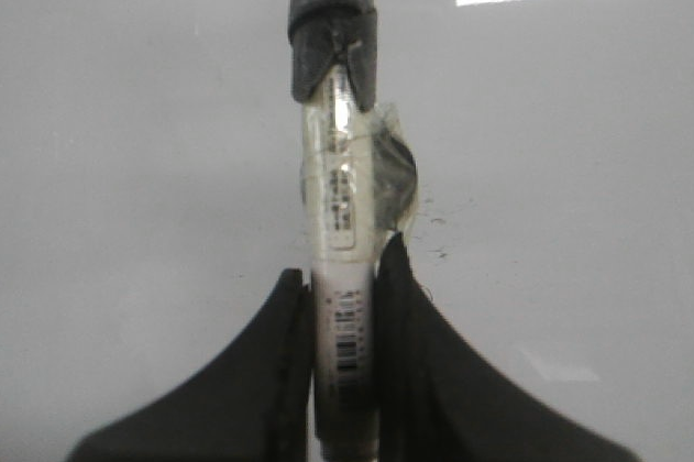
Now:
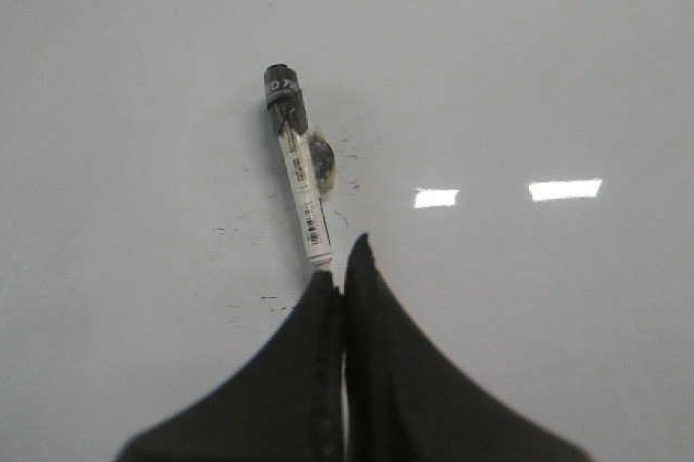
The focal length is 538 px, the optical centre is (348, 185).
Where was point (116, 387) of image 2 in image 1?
hidden
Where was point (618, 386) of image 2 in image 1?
out of view
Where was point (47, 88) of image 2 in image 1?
[47, 131]
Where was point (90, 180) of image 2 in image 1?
[123, 241]
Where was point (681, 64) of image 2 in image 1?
out of view
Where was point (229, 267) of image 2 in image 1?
hidden
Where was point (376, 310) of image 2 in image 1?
on the gripper
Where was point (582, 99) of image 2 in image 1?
out of view
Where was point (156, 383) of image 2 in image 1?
hidden
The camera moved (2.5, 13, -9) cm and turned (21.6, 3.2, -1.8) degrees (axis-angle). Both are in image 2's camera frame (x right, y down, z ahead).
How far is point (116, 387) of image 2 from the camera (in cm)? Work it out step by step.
Match in image 1: hidden, so can't triangulate
Estimated depth ≈ 32.7 cm
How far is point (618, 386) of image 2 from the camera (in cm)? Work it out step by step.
Match in image 1: out of view, so can't triangulate
Estimated depth ≈ 30.9 cm
